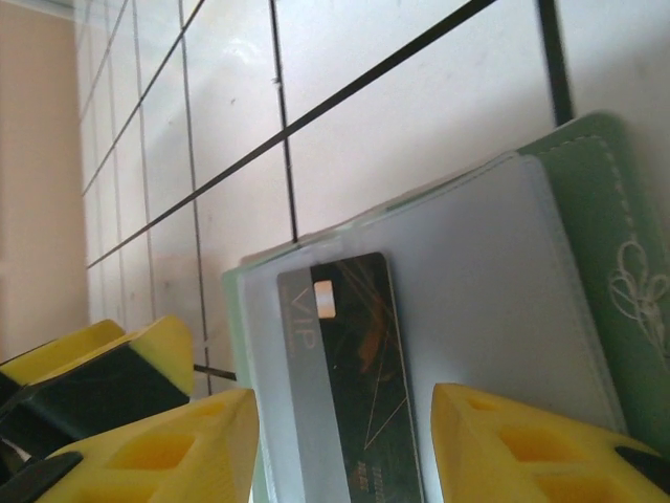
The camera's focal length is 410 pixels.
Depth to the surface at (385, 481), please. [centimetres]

11.3 centimetres.

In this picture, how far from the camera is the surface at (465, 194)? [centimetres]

9.4 centimetres.

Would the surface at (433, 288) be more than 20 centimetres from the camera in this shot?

No.

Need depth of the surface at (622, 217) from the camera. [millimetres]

72 millimetres.

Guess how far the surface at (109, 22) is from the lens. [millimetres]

405 millimetres.

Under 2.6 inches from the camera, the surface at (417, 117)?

No.

